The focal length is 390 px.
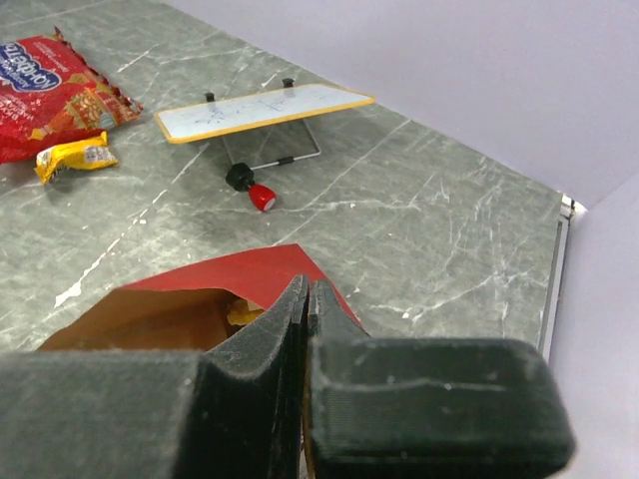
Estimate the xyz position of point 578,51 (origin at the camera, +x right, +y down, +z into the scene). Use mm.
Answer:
(363, -268, 560)

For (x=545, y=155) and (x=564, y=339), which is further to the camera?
(x=545, y=155)

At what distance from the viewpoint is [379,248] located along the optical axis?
60.6 centimetres

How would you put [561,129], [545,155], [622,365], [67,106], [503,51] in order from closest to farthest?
1. [622,365]
2. [67,106]
3. [503,51]
4. [561,129]
5. [545,155]

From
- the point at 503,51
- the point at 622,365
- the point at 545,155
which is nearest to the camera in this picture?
the point at 622,365

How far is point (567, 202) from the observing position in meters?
0.740

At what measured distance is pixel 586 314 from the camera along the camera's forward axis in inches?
23.13

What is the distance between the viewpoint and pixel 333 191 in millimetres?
646

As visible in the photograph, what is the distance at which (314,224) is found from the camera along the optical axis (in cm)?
60.7

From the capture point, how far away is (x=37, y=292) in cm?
48.3

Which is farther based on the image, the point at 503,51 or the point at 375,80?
the point at 375,80

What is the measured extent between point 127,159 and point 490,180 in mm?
626

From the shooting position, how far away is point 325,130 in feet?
2.339

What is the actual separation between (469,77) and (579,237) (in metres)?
0.355

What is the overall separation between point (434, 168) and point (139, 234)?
19.83 inches

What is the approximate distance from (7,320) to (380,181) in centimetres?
55.5

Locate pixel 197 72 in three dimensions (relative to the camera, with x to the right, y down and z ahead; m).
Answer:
(-0.242, -0.307, 0.729)

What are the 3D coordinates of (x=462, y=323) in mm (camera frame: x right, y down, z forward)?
(197, 126, 568)

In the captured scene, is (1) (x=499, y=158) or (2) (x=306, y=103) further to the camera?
(1) (x=499, y=158)

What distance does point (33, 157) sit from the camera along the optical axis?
0.552 meters

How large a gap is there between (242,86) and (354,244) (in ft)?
1.240

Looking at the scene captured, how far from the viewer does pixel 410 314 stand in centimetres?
56.0

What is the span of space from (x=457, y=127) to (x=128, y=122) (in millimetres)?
586
